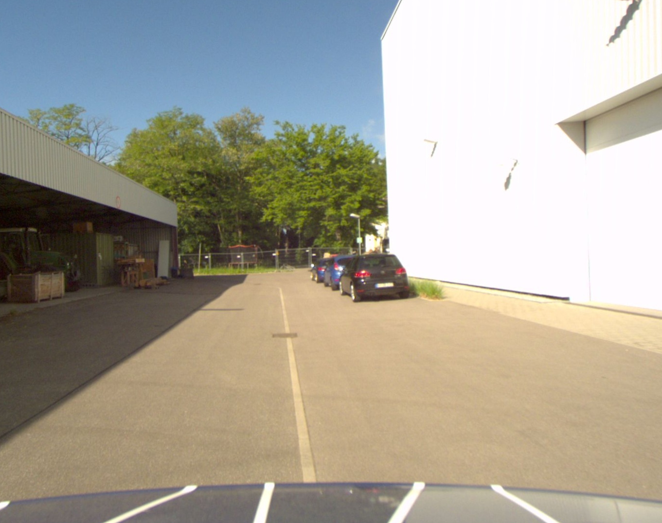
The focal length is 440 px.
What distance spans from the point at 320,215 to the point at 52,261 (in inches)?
1186

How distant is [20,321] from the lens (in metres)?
10.7

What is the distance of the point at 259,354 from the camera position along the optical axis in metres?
7.62

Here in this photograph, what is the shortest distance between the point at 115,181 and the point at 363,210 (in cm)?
2624

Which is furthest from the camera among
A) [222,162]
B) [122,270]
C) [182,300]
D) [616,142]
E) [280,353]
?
[222,162]

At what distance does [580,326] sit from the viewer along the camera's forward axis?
9.12m

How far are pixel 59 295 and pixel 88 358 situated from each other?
10.4m

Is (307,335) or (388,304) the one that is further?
(388,304)

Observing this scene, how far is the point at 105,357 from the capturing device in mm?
6940

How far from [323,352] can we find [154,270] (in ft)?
71.8

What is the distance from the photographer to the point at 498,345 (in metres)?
7.74

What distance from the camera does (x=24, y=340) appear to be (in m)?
8.21

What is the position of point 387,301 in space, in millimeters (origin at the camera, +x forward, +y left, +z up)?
(14715, -1693, -1288)

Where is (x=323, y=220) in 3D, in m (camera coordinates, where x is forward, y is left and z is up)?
(47.95, 1.17, 4.40)

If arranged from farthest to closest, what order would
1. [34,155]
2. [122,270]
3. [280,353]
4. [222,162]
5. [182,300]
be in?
[222,162]
[122,270]
[182,300]
[34,155]
[280,353]

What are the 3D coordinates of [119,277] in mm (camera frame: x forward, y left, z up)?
(23989, 12240, -900)

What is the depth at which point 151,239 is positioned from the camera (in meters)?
32.0

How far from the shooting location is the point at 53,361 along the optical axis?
21.5 ft

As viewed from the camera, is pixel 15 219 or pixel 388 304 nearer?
pixel 388 304

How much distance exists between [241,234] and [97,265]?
32781 millimetres

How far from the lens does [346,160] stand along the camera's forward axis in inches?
1748

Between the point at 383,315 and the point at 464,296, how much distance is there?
168 inches
